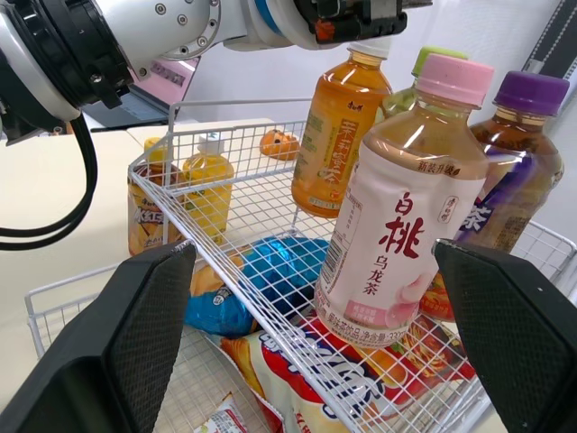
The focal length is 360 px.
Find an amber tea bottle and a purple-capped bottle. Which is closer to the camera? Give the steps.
Amber tea bottle: pixel (345, 135), depth ≈ 28.7 cm
Purple-capped bottle: pixel (515, 171), depth ≈ 19.9 cm
Compare the depths: 19.9 < 28.7
Closer: purple-capped bottle
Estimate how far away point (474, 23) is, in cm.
70.1
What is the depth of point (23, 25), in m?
0.176
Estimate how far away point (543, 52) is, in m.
0.618
